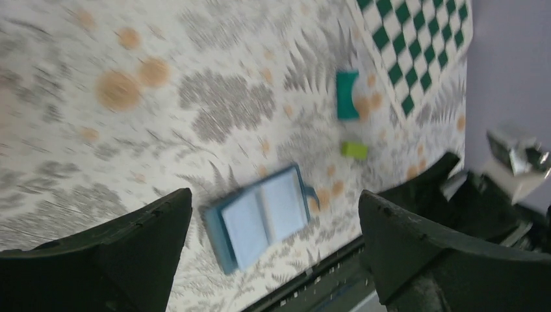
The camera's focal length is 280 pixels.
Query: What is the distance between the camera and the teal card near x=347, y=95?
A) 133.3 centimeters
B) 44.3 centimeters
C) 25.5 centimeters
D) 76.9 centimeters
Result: B)
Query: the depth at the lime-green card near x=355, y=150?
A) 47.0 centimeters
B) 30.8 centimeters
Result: A)
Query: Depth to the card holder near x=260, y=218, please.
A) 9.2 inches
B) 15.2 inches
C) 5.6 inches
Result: B)
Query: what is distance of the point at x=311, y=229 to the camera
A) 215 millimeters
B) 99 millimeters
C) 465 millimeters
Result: C)
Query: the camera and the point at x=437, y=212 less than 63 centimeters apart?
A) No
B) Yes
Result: B)
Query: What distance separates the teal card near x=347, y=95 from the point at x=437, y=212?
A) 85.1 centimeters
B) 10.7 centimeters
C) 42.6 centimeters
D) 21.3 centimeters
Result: D)
